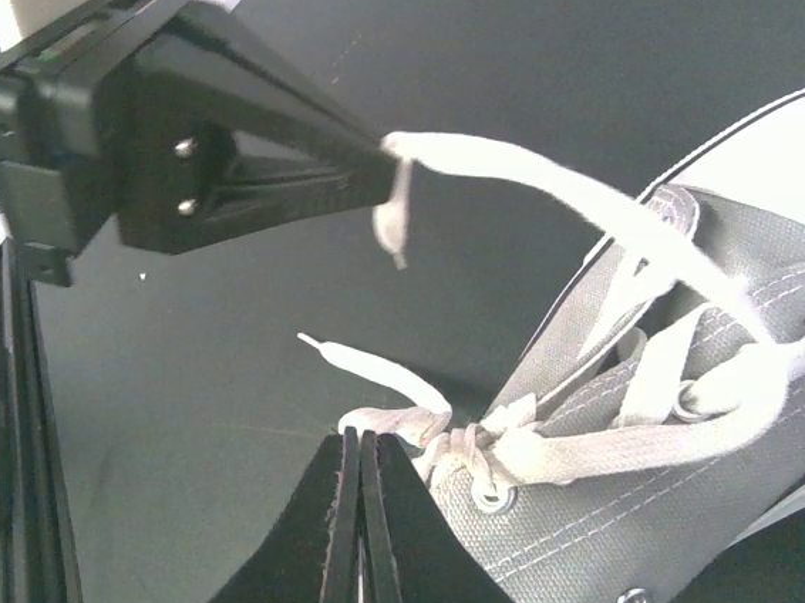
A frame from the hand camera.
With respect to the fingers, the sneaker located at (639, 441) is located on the right.
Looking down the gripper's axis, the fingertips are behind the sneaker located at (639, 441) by 2.1 cm.
